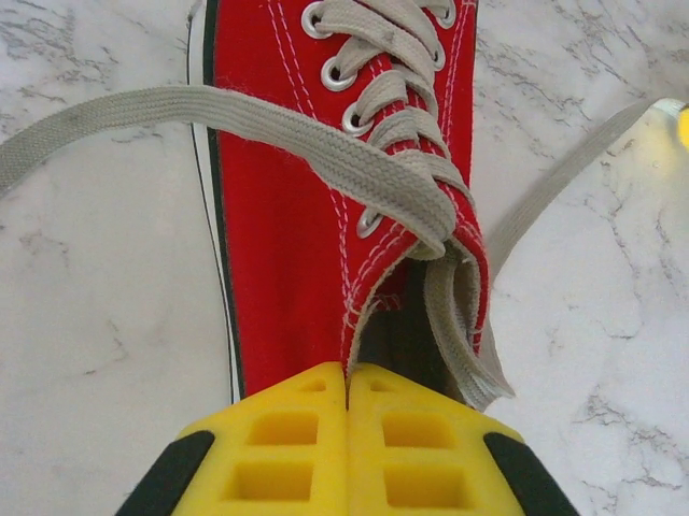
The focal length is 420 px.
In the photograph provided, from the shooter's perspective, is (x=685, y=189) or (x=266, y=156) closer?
(x=266, y=156)

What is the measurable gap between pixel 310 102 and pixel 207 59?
51 millimetres

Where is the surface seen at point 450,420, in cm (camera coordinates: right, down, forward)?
(1.7, 2.7, 6.8)

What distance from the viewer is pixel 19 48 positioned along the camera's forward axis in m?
0.117

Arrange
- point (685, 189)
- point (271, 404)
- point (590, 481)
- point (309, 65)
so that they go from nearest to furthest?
point (271, 404)
point (309, 65)
point (590, 481)
point (685, 189)

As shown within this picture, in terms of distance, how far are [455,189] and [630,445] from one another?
0.198 metres

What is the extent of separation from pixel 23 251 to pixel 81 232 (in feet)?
0.049

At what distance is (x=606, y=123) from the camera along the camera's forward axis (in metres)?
0.209

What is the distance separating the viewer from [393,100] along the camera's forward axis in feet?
0.315

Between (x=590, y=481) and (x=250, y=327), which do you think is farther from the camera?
(x=590, y=481)

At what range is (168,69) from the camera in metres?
0.131

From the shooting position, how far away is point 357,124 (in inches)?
3.93

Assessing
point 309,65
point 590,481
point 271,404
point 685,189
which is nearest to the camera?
point 271,404

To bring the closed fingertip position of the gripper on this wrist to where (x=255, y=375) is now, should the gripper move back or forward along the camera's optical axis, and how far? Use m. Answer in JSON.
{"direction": "forward", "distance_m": 0.026}

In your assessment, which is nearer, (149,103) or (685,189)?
(149,103)

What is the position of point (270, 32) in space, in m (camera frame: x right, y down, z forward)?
(-0.020, -0.061, 0.114)

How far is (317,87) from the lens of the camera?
0.106 meters

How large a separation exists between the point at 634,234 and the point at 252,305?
20.0 centimetres

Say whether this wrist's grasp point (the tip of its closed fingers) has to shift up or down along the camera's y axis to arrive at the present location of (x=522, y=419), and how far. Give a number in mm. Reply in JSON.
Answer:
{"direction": "down", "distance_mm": 41}

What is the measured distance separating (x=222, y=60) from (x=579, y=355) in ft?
0.638

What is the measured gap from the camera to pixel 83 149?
122 millimetres

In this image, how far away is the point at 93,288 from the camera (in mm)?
121

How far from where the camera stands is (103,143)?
0.124 meters

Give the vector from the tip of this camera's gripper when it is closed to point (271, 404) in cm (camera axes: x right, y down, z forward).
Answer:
(-1.3, -0.4, -2.2)

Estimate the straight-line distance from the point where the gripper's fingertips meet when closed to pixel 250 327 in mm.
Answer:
40

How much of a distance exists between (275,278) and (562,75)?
6.88 inches

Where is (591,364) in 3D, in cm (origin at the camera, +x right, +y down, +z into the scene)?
(11.8, 5.2, 19.8)
